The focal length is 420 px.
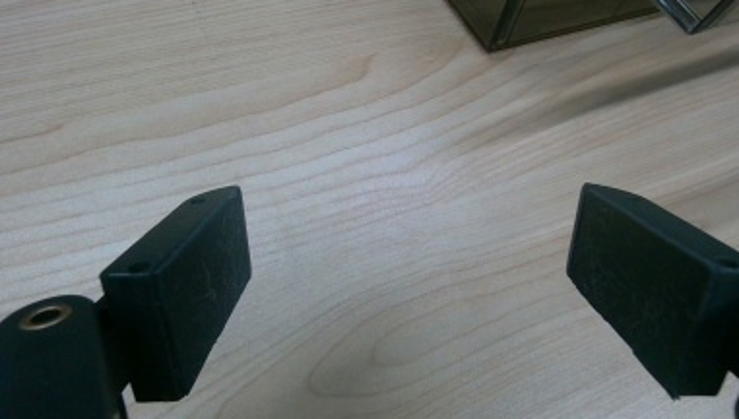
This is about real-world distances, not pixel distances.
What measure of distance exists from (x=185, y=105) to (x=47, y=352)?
0.138 m

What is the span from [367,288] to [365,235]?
0.80 inches

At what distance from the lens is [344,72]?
0.196 meters

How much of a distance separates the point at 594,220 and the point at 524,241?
73mm

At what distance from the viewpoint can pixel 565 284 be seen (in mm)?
156

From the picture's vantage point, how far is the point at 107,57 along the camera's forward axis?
0.610 feet

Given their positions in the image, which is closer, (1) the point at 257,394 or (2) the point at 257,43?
(1) the point at 257,394

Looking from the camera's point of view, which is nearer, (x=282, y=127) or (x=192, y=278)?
(x=192, y=278)

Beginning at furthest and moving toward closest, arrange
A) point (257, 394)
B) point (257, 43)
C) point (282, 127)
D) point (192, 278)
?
point (257, 43) > point (282, 127) > point (257, 394) > point (192, 278)

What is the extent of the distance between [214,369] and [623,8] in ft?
0.858

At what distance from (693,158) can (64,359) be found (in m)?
0.240

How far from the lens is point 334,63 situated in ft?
0.650

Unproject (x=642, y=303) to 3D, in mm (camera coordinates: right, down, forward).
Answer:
(52, 18, 78)

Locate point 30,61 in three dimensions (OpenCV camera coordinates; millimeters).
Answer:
(-142, -62, 181)

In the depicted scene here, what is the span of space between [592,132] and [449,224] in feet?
0.294

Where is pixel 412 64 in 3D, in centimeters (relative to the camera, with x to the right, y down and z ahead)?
(2.1, -6.9, 20.3)

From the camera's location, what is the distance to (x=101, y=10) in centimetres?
19.9

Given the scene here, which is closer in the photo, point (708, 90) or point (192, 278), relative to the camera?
point (192, 278)

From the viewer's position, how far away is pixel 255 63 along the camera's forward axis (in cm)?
19.3

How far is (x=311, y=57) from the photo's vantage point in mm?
198

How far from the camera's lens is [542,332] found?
0.146 m

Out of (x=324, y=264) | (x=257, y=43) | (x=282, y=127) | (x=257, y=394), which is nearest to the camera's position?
(x=257, y=394)

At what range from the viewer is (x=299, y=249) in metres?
0.153
